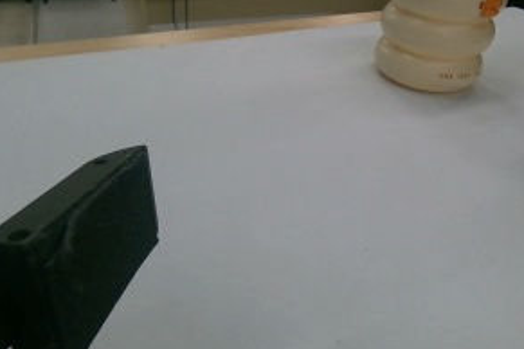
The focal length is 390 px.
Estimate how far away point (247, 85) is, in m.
0.34
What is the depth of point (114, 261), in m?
0.07
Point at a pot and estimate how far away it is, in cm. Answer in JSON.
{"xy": [442, 24], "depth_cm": 32.5}
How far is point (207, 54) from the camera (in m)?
0.39
